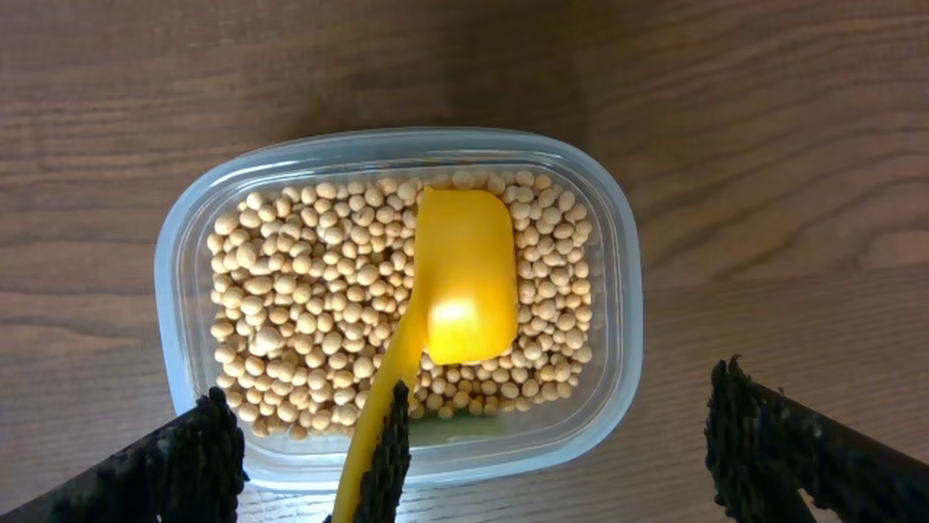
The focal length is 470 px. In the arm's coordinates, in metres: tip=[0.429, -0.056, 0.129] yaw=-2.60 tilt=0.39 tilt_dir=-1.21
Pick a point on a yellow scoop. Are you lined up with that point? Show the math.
Yellow scoop: pixel (459, 318)
Where the gripper would land: (446, 355)
Gap right in the picture ≈ 0.005 m
Gap up in the picture ≈ 0.014 m
Picture right, in the arm's axes = (cos(yaw), sin(yaw)) = (cos(-2.60), sin(-2.60)) = (-0.857, -0.516)
Picture up, in the arm's axes = (-sin(yaw), cos(yaw)) = (0.516, -0.857)
Move = gap right × picture right + gap up × picture up = 0.005 × (-0.857, -0.516) + 0.014 × (0.516, -0.857) = (0.003, -0.015) m
New position = tip + move = (0.429, -0.056) + (0.003, -0.015) = (0.432, -0.071) m
Distance to move = √(0.003² + (-0.015)²) = 0.015 m
Lined up (within 0.02 m)? 0.015 < 0.02, so yes
